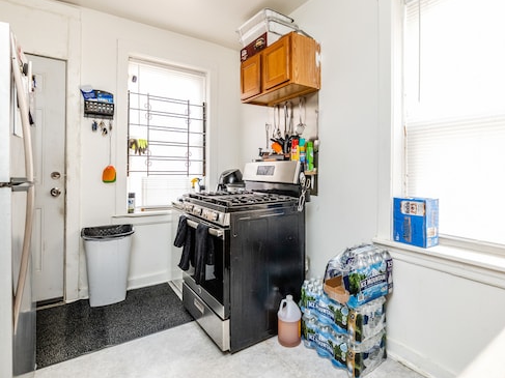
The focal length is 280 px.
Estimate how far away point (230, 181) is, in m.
3.041
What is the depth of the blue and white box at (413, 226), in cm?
175.5
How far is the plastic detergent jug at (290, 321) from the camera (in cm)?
198.3
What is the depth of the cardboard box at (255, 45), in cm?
263.3
